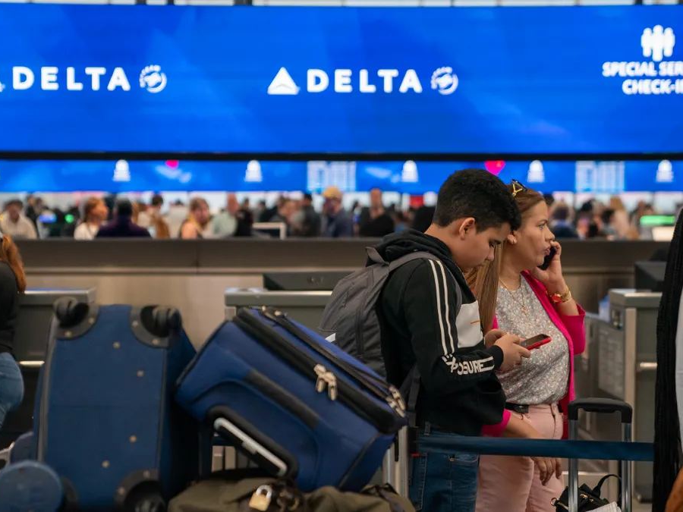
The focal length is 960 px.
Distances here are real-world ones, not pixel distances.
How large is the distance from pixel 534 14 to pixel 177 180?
283 cm

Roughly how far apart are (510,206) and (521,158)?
3984mm

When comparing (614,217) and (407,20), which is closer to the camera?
(407,20)

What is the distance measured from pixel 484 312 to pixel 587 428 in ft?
11.5

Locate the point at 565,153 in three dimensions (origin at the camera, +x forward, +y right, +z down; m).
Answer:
(6.78, 1.60, -0.73)

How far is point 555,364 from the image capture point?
3.38m

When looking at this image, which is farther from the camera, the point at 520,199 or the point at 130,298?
the point at 130,298

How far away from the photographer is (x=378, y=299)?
2.79 m

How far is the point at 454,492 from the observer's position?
2915mm

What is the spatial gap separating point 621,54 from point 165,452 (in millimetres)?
5501

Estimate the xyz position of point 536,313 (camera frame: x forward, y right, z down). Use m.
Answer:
(3.50, 0.72, 0.21)

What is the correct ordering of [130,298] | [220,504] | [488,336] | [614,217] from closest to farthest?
1. [220,504]
2. [488,336]
3. [130,298]
4. [614,217]

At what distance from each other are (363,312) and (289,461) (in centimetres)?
79

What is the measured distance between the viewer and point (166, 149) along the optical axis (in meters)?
6.71

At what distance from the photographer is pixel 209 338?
6.84 feet

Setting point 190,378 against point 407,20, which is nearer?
point 190,378

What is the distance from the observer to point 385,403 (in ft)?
6.98

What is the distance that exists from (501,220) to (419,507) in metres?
0.91

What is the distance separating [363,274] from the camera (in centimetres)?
289

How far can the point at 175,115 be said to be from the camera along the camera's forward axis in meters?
6.71

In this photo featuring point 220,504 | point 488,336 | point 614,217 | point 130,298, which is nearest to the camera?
point 220,504

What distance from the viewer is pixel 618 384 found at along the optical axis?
6.00 meters

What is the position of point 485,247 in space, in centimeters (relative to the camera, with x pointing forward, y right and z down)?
(296, 45, -3)
